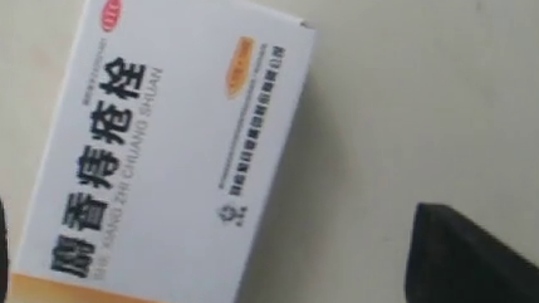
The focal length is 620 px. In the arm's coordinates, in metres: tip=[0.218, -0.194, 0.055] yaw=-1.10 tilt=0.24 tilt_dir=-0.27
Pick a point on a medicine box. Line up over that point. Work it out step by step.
Medicine box: at (168, 209)
Spot straight below the gripper: (191, 179)
Offset right in the image ≈ -0.006 m
Offset up in the image ≈ -0.007 m
Image right, in the arm's axes = (cos(yaw), sin(yaw)) = (cos(-1.10), sin(-1.10)) = (0.454, -0.891)
Image up, in the arm's axes = (-sin(yaw), cos(yaw)) = (0.891, 0.454)
Move = offset right · image right + offset up · image up = -0.006 · (0.454, -0.891) + (-0.007) · (0.891, 0.454) = (-0.009, 0.002) m
Goal = tip + move = (0.218, -0.194) + (-0.009, 0.002) = (0.209, -0.192) m
Length of the move = √((-0.009)² + 0.002²) = 0.009 m
Lined up to begin with (within 0.02 m)? 0.009 < 0.02, so yes
